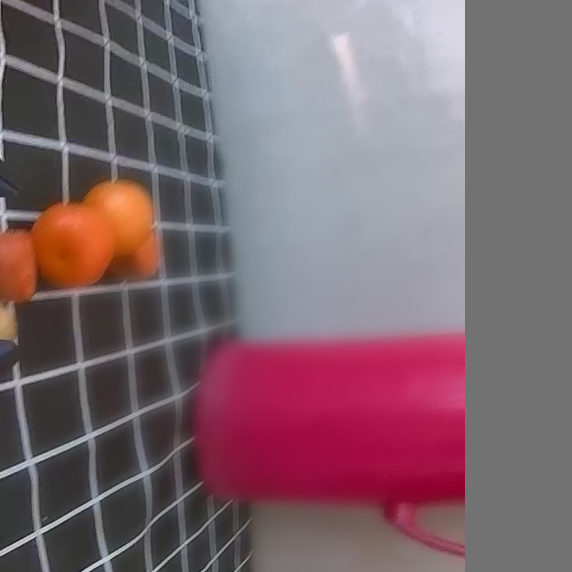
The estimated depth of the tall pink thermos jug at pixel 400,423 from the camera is 33.4 centimetres.
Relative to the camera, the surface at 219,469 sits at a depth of 37.5 centimetres.
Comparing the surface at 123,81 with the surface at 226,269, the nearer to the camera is the surface at 123,81.
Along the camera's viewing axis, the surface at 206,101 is 43.8 centimetres out.
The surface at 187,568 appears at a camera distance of 35.8 centimetres.
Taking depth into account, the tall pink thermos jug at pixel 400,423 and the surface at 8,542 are 25.0 centimetres apart.
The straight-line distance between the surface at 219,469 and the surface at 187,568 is 8.2 centimetres.
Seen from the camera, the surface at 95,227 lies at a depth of 23.0 centimetres.
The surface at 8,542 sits 20.5 centimetres from the camera.
